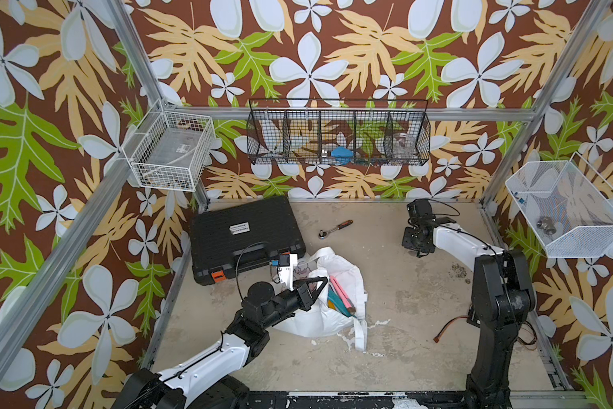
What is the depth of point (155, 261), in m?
0.922
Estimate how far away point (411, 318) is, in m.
0.917
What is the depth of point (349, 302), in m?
0.908
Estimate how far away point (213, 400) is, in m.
0.588
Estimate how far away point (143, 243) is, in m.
0.872
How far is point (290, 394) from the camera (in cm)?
78.6
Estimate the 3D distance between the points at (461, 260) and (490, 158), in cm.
65.0
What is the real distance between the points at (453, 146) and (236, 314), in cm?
91.9
